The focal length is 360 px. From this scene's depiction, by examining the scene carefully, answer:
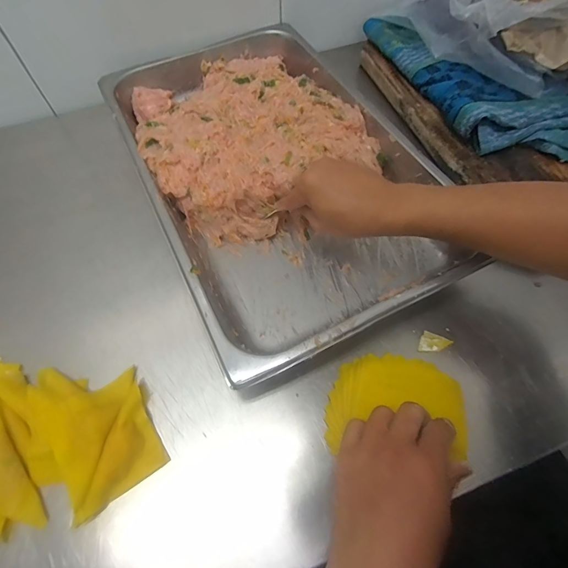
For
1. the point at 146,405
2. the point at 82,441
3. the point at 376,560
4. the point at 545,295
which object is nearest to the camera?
the point at 376,560

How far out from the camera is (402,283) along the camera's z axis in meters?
0.411

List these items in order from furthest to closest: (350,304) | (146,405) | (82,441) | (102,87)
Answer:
(102,87) → (350,304) → (146,405) → (82,441)

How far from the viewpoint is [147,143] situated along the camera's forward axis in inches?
17.48

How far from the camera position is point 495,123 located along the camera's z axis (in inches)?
17.91

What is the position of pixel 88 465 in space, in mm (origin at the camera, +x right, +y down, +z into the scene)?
(-171, 160, 313)

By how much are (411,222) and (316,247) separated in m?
0.145

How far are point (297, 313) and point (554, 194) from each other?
25.7 centimetres

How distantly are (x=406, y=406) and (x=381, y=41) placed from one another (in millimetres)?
572

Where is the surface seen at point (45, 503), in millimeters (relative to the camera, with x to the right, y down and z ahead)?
(-215, 199, 322)

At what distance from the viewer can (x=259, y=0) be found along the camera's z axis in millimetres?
670

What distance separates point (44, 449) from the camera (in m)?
0.320

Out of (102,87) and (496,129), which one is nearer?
(496,129)

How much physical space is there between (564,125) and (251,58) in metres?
0.468

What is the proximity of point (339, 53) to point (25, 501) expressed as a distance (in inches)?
29.42

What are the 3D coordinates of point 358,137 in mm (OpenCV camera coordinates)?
(98, -193, 470)

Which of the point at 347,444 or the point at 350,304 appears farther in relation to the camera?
the point at 350,304

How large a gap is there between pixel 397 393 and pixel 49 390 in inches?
13.32

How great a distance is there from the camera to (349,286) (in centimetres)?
41.8

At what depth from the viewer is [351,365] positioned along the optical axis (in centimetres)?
36.0

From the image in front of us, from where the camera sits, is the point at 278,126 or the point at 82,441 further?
the point at 278,126

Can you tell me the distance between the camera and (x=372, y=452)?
258 mm

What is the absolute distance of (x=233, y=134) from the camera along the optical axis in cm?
45.6
